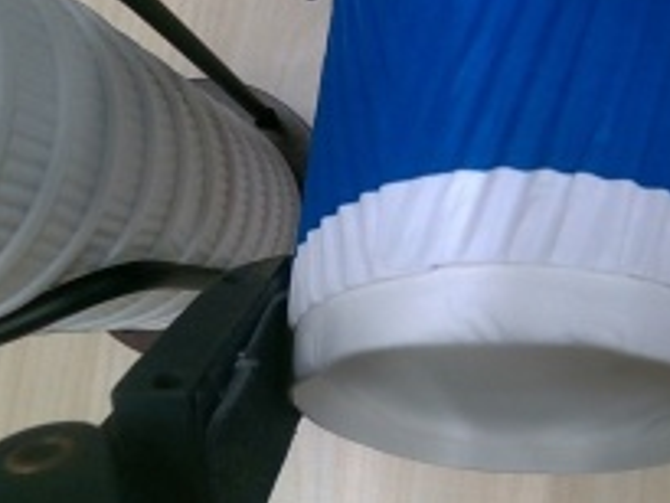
Report the depth value at the spot at (403, 269). A rough figure will do. Write numbers in words.
sixty-six millimetres
So how far is the spot at (116, 197) from the spot at (263, 240)? A rough figure will do. Write numbers in words.
seventy-eight millimetres
Estimate the distance from the camera to the spot at (465, 184). A rough figure will do. Write numbers in words.
sixty-four millimetres
From where the camera stands, is the spot at (263, 240) or the spot at (442, 11) closer?
the spot at (442, 11)
is the spot at (387, 230) closer than 30 millimetres to the camera
(yes/no)
no
What's the camera depth reading for the spot at (116, 197)? A rough figure will do. Write numbers in words.
one hundred fifty-three millimetres
